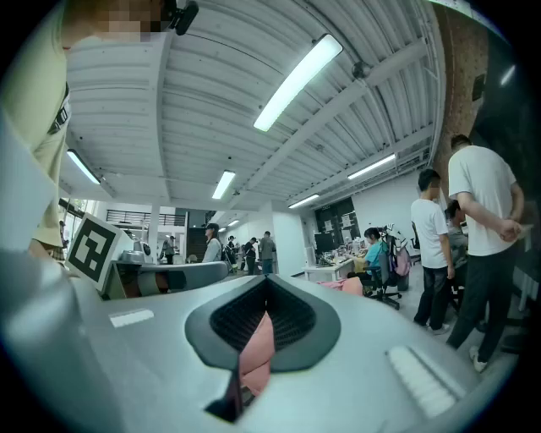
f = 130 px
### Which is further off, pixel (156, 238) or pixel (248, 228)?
Of pixel (156, 238) and pixel (248, 228), the more distant from the viewpoint is pixel (248, 228).

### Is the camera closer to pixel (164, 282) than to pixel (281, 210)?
Yes

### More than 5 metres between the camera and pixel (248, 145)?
No

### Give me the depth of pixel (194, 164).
From the lens, pixel (194, 164) is about 2.30 metres away.

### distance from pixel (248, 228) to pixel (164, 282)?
In the real scene, pixel (248, 228) and pixel (164, 282) are separated by 4.94 metres, point to point.

